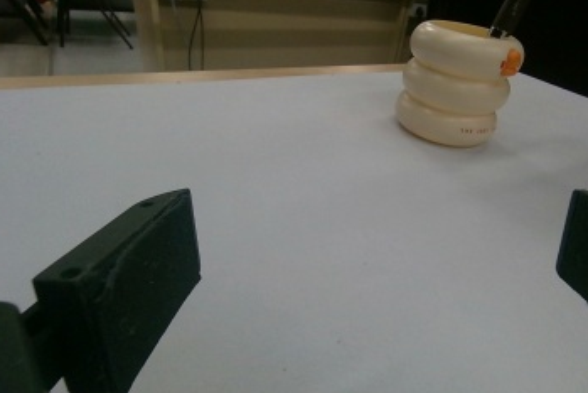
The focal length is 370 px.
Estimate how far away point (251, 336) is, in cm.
15.6
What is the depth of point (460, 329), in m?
0.174
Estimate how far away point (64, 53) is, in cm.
246.5
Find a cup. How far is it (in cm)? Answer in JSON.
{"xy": [460, 66], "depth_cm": 30.7}
